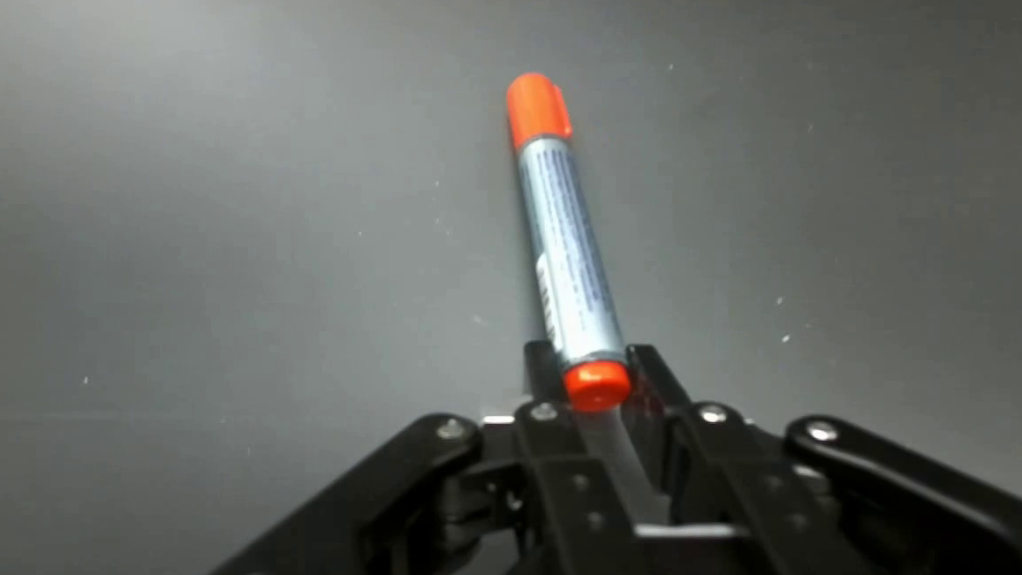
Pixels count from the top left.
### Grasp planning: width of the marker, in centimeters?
approximately 1.9cm

